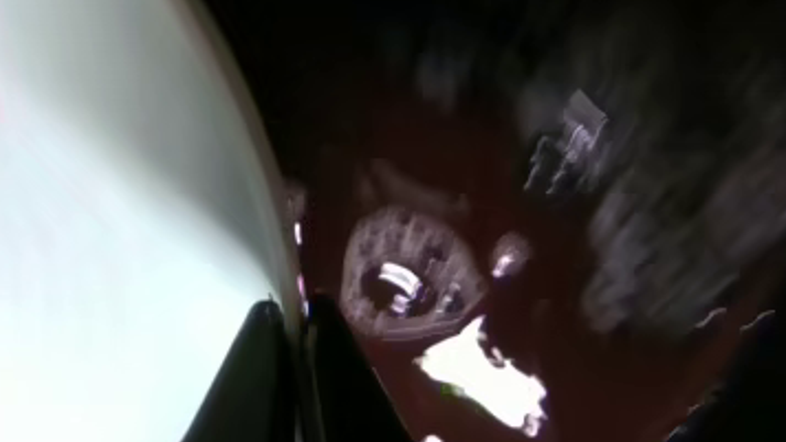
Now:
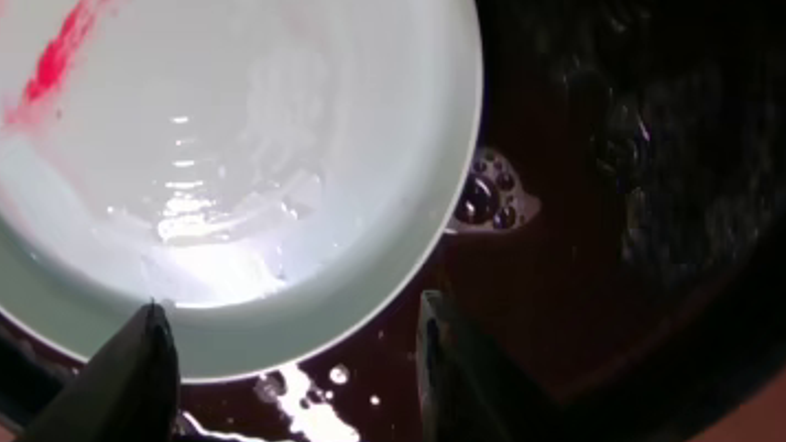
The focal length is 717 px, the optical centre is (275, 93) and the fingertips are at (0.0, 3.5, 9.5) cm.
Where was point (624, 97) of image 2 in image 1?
[535, 78]
